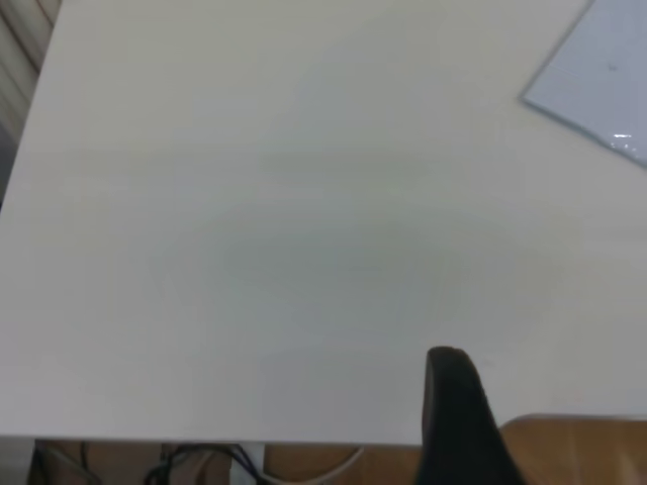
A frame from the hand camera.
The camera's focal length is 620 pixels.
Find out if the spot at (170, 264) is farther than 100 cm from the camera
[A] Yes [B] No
B
